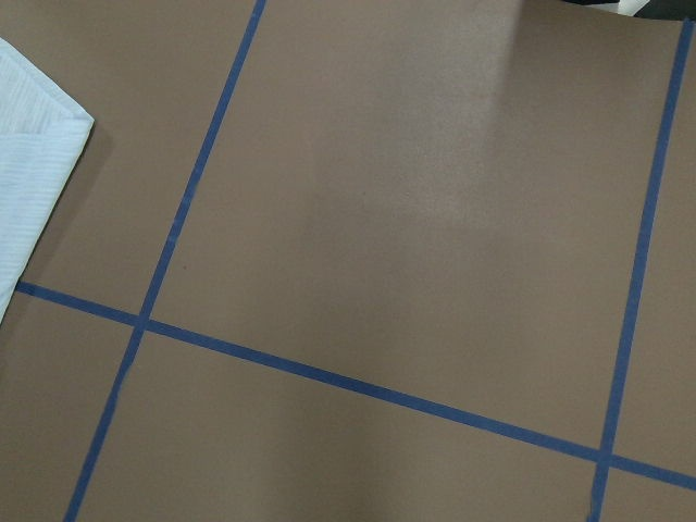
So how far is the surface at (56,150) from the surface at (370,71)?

30.9 cm

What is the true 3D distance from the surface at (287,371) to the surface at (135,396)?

13.2 cm

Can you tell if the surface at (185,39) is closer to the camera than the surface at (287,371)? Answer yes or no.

no

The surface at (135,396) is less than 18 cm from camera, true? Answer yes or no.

no

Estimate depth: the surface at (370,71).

47.9 cm

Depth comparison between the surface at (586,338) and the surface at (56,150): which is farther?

the surface at (56,150)

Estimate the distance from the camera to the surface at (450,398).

41.3 cm

